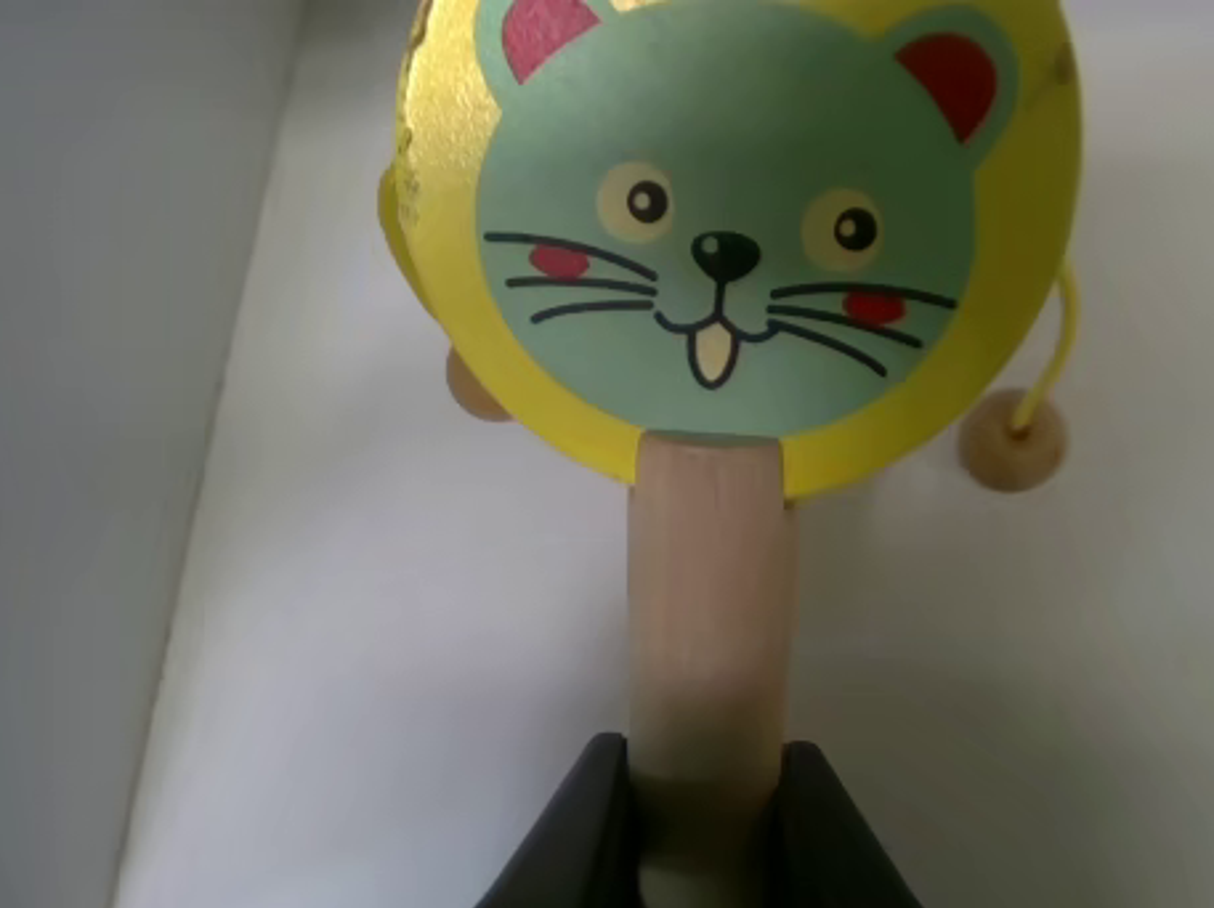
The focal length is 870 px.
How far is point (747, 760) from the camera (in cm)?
8.3
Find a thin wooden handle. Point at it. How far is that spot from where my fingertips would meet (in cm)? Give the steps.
Where the fingertips would meet: pixel (712, 753), depth ≈ 9.9 cm
Thin wooden handle: pixel (710, 574), depth ≈ 8.0 cm
Forward = object depth − fingertip depth = 8.0 − 9.9 = -1.9 cm
Right of the fingertips ≈ 0.0 cm
Down from the fingertips ≈ -2.2 cm
Straight-line distance = √(forward² + right² + down²) = √((-1.9)² + 0.0² + (-2.2)²) = 2.9 cm
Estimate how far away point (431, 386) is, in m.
0.145
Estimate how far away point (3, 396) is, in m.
0.114
